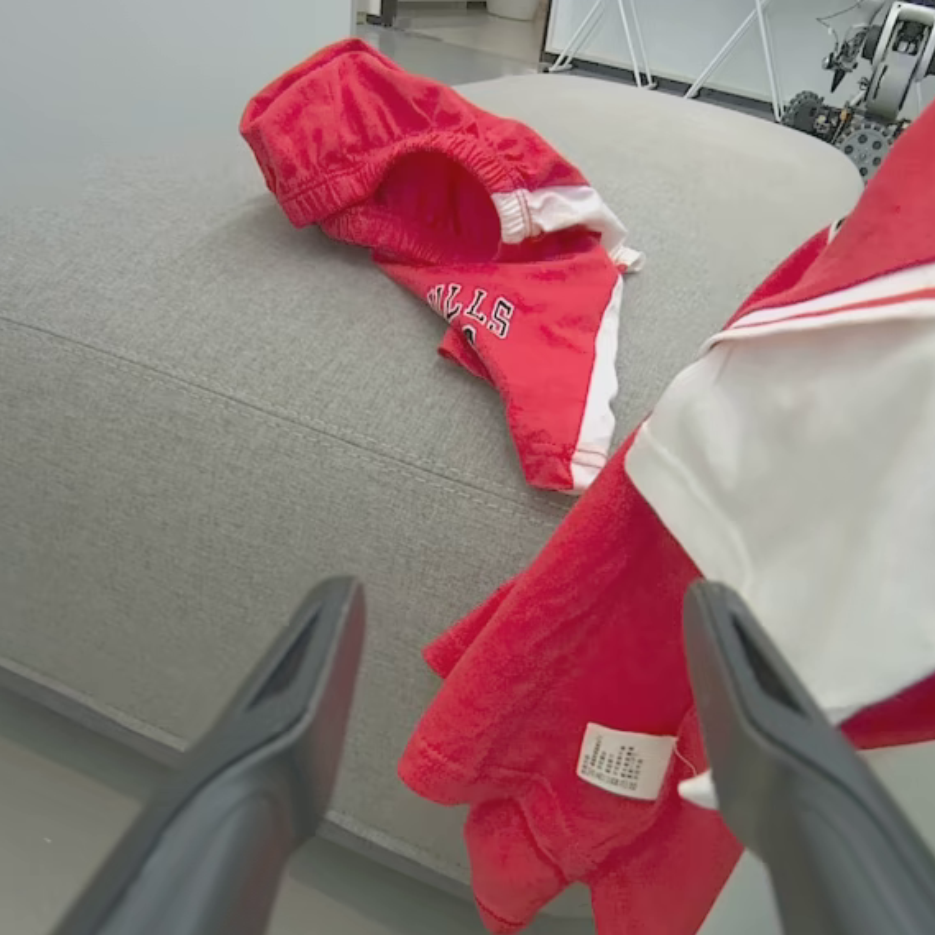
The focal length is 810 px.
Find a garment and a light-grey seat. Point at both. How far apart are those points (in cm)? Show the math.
Garment: pixel (423, 178), depth ≈ 38.1 cm
Light-grey seat: pixel (151, 419), depth ≈ 36.2 cm
Gap in the image plane ≈ 16.8 cm
Depth gap = 38.1 − 36.2 = 1.9 cm
Straight-line distance = √(gap in the image plane² + depth gap²) = √(16.8² + 1.9²) = 16.9 cm
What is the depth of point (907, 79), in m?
2.778
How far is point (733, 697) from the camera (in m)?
0.087
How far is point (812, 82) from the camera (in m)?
3.333
